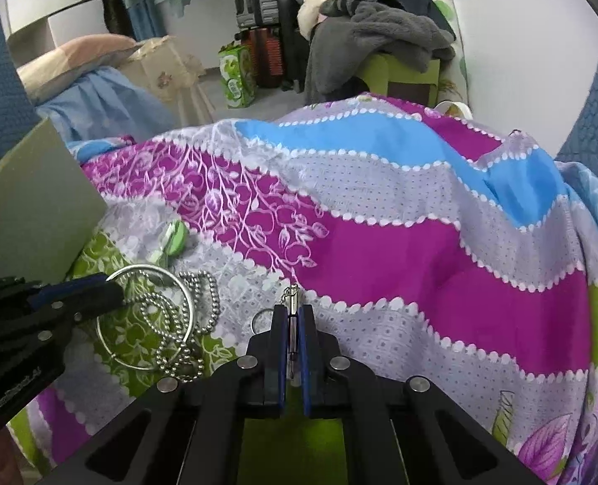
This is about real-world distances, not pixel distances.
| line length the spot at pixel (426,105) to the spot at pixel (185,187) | 25.7 inches. |
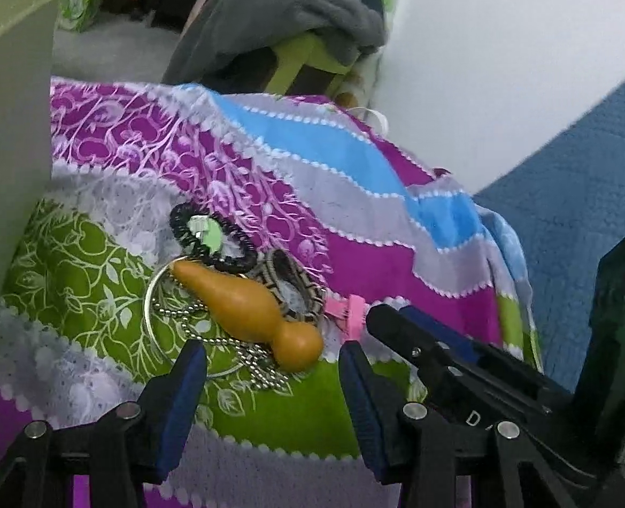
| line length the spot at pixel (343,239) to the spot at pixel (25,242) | 8.9 inches. |
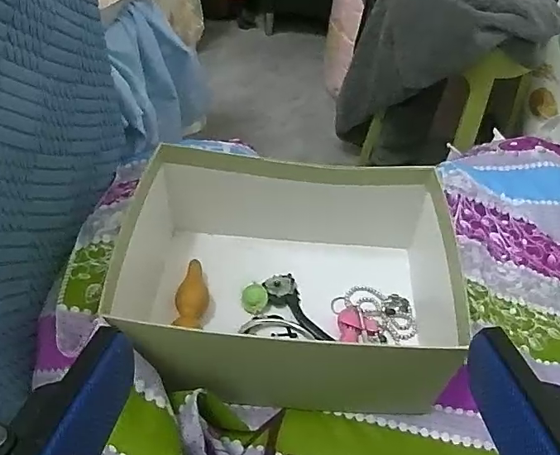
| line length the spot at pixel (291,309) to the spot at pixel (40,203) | 9.1 inches. |
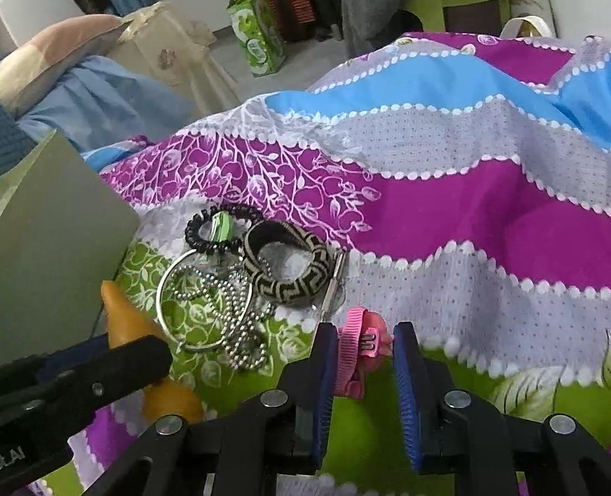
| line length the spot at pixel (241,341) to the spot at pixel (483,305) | 4.9 inches. |
